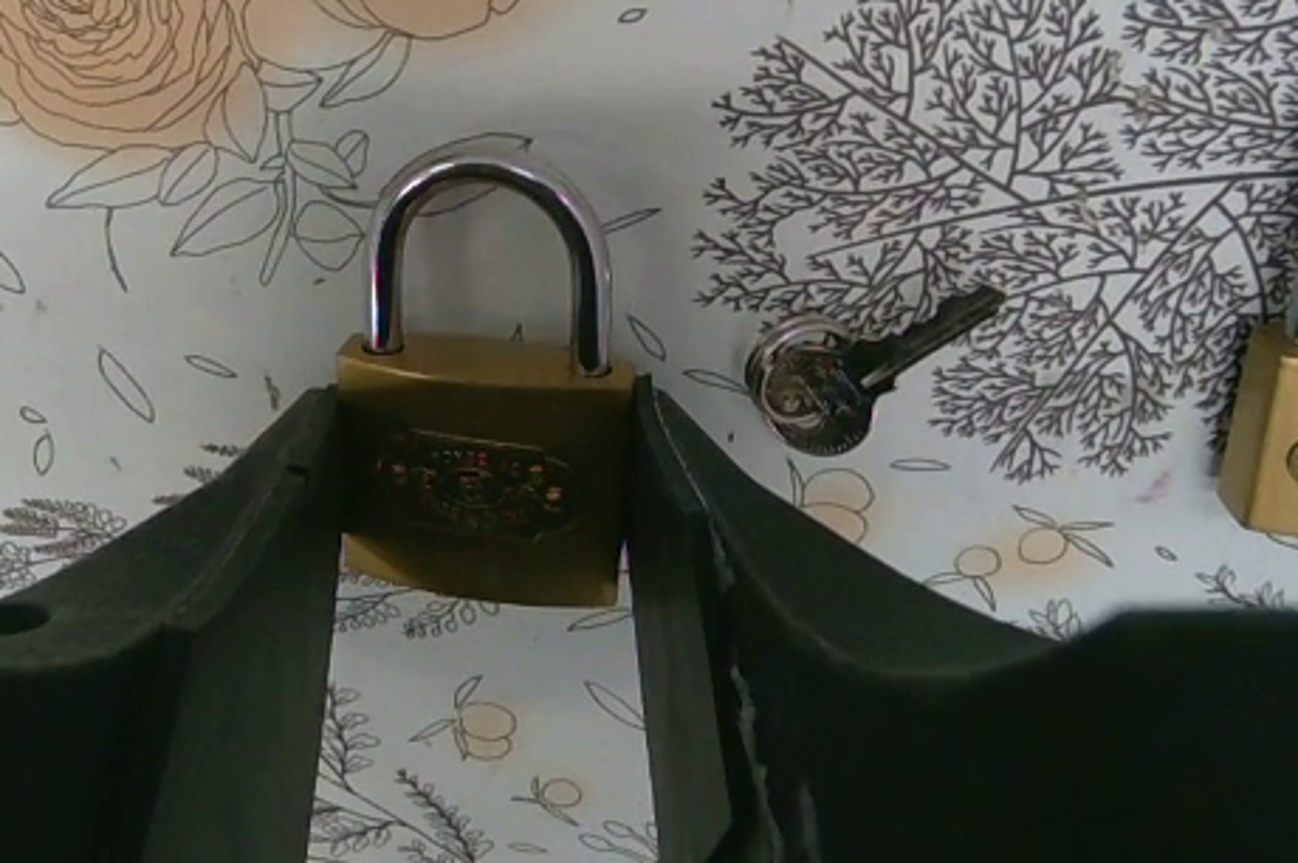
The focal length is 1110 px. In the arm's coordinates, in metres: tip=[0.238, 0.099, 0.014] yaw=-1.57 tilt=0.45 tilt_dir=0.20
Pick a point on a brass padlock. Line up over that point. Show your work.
Brass padlock: pixel (483, 444)
Where the gripper would land: (490, 417)
Error right in the image ≈ 0.000 m
Error up in the image ≈ 0.004 m
Image right, in the arm's axes = (cos(yaw), sin(yaw)) = (cos(-1.57), sin(-1.57)) = (0.001, -1.000)
Image up, in the arm's axes = (-sin(yaw), cos(yaw)) = (1.000, 0.001)
Move = error right × image right + error up × image up = 0.000 × (0.001, -1.000) + 0.004 × (1.000, 0.001) = (0.004, 0.000) m
Target = tip + move = (0.238, 0.099) + (0.004, 0.000) = (0.242, 0.099) m
Distance to move = √(0.004² + 0.000²) = 0.004 m
Lined up already (within 0.02 m)? 0.004 < 0.02, so yes
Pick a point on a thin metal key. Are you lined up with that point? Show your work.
Thin metal key: pixel (816, 382)
Where the gripper would land: (490, 417)
Error right in the image ≈ 0.042 m
Error up in the image ≈ 0.006 m
Image right, in the arm's axes = (cos(yaw), sin(yaw)) = (cos(-1.57), sin(-1.57)) = (0.001, -1.000)
Image up, in the arm's axes = (-sin(yaw), cos(yaw)) = (1.000, 0.001)
Move = error right × image right + error up × image up = 0.042 × (0.001, -1.000) + 0.006 × (1.000, 0.001) = (0.006, -0.042) m
Target = tip + move = (0.238, 0.099) + (0.006, -0.042) = (0.244, 0.057) m
Distance to move = √(0.006² + (-0.042)²) = 0.042 m
Lined up (within 0.02 m)? 0.042 ≥ 0.02, so no
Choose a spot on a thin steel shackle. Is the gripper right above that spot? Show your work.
Thin steel shackle: pixel (438, 170)
Where the gripper would land: (490, 417)
Error right in the image ≈ -0.006 m
Error up in the image ≈ 0.036 m
Image right, in the arm's axes = (cos(yaw), sin(yaw)) = (cos(-1.57), sin(-1.57)) = (0.001, -1.000)
Image up, in the arm's axes = (-sin(yaw), cos(yaw)) = (1.000, 0.001)
Move = error right × image right + error up × image up = -0.006 × (0.001, -1.000) + 0.036 × (1.000, 0.001) = (0.036, 0.006) m
Target = tip + move = (0.238, 0.099) + (0.036, 0.006) = (0.274, 0.105) m
Distance to move = √(0.036² + 0.006²) = 0.036 m
Lined up (within 0.02 m)? 0.036 ≥ 0.02, so no
